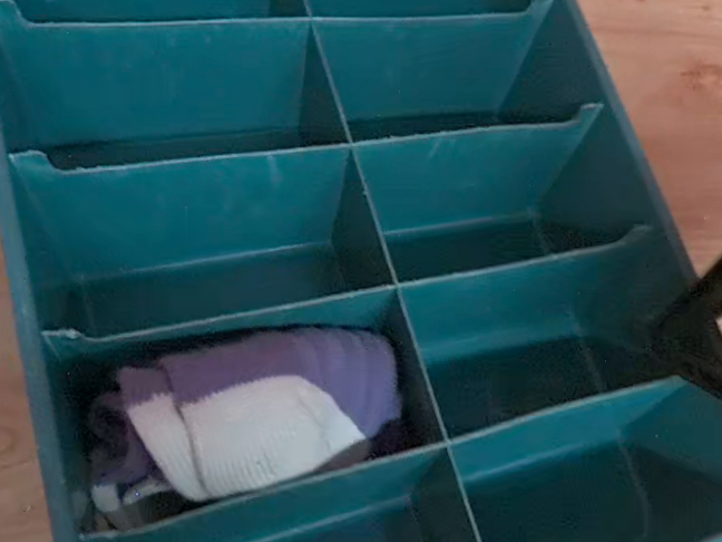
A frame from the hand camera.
What's the additional depth of pixel (96,248) compared with the rolled purple sock at pixel (255,419) (inches)? No need to be exact. Reply in plain English.
2 inches behind.
Quick one: depth of pixel (539,52) (inches)? No need to be exact. Reply in plain English.
Approximately 14 inches.
Kindly provide the distance between the rolled purple sock at pixel (255,419) and pixel (25,137). Use inches. No need to be exact. Reply in plain English.
Just about 5 inches.
Tell me how far it is between pixel (96,248) and pixel (349,426). Use inches. No need to be exact. Reply in plain English.
I get 5 inches.
How far off is pixel (349,426) from whoever took this picture (inches)? No need to be exact. Reply in plain English.
About 10 inches from the camera.
Taking 6 inches as the threshold, is pixel (104,364) beyond it from the camera? (Y/N)
Y
What's the distance to pixel (169,207) from the camera position (inches)? No need to be exact. Reply in plain English.
I'd estimate 12 inches.
Work out which of pixel (104,471) and pixel (25,137) is closer to the camera. Reply in plain English.
That's pixel (104,471).
